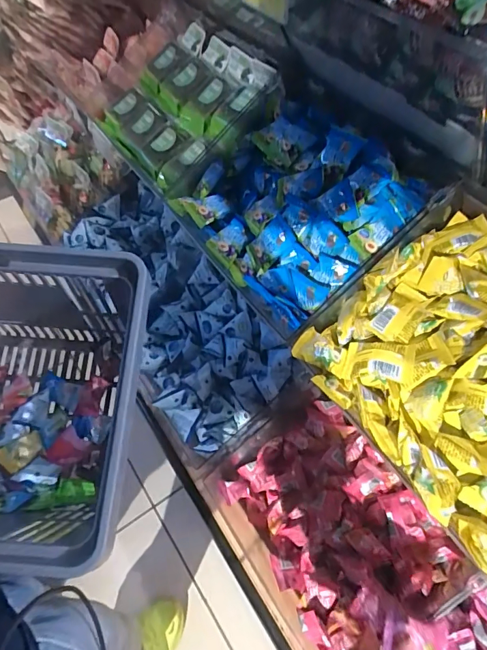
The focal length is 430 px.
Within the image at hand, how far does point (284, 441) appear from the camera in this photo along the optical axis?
68.9 cm

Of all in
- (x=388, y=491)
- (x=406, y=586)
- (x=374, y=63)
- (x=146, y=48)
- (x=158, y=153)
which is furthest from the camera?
(x=146, y=48)

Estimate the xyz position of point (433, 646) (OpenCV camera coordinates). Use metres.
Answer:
(0.192, 0.324, 0.433)

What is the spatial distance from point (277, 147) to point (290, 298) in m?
0.214

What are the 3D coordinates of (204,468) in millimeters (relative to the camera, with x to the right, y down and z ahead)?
(-63, 231, 692)

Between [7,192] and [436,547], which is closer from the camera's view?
[436,547]

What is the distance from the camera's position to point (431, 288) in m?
0.436

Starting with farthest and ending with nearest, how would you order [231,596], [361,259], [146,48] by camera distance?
[231,596] > [146,48] > [361,259]

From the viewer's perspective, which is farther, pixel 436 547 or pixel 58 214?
pixel 58 214

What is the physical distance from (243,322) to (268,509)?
0.964 ft

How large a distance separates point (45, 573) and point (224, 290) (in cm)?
48.1

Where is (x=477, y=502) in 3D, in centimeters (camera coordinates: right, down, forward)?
(19.7, 14.9, 36.0)

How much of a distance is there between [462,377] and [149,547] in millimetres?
1030

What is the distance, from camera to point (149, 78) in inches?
29.06

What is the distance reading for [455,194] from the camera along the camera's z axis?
45.0cm

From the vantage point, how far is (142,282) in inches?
19.21

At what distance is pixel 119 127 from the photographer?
0.748 metres

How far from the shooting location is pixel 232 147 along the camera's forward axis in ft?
1.984

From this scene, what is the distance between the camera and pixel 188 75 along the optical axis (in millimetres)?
723

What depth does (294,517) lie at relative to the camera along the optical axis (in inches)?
25.81

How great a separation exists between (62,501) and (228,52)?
706 mm

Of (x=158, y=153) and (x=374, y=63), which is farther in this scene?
(x=158, y=153)

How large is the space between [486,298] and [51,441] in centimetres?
59.0
